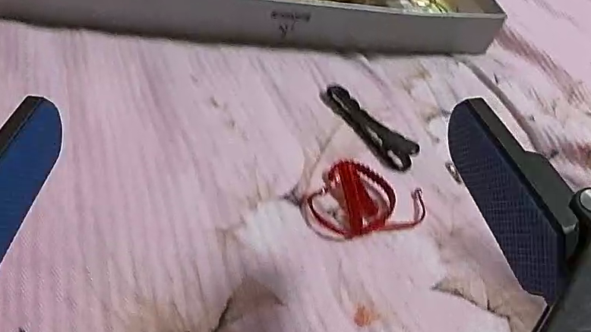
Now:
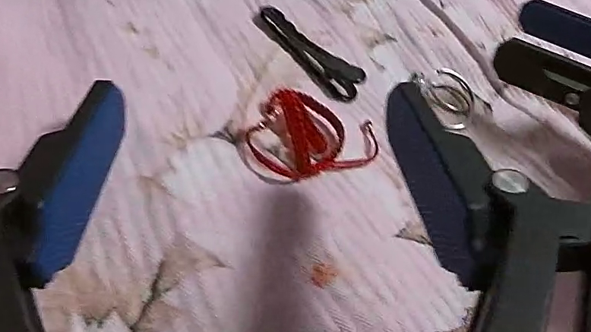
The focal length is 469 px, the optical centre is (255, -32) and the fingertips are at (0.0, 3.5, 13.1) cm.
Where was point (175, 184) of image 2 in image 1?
[246, 237]
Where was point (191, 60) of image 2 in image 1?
[264, 132]
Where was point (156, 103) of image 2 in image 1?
[232, 169]
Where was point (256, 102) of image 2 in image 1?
[320, 171]
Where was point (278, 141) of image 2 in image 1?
[337, 205]
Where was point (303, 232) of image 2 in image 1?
[351, 281]
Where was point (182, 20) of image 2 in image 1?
[257, 97]
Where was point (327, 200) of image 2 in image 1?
[374, 256]
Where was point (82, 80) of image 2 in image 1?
[170, 148]
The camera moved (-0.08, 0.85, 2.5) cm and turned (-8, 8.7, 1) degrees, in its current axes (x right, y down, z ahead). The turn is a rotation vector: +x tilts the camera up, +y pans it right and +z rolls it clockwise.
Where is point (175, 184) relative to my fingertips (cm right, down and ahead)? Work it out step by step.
Same point in image 1: (246, 237)
Lens distortion: too large to triangulate
Depth ≈ 11.3 cm
Right of the camera ≈ -2.1 cm
Down from the camera ≈ 5.7 cm
Offset = (right, down, depth) - fingertips = (-2.1, 5.7, 11.3) - (0.0, 3.5, 13.1) = (-2.1, 2.2, -1.8) cm
Between the fingers? maybe
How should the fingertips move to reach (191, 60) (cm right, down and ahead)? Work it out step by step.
Same point in image 1: (264, 132)
Lens distortion: small
Corrected for the turn = (264, 132) rotated by (8, -8.7, -1) degrees = (196, 63)
Parallax in x = 196 - 191 = 5 px, too small to triangulate
Depth ≈ 16.5 cm
Right of the camera = (x - centre x) · depth / focal length = (191 - 255) · 16.5 / 469 = -2.3 cm
Down from the camera = (y - centre y) · depth / focal length = (60 - (-32)) · 16.5 / 469 = 3.2 cm
Offset = (right, down, depth) - fingertips = (-2.3, 3.2, 16.5) - (0.0, 3.5, 13.1) = (-2.3, -0.3, 3.4) cm
Between the fingers? no
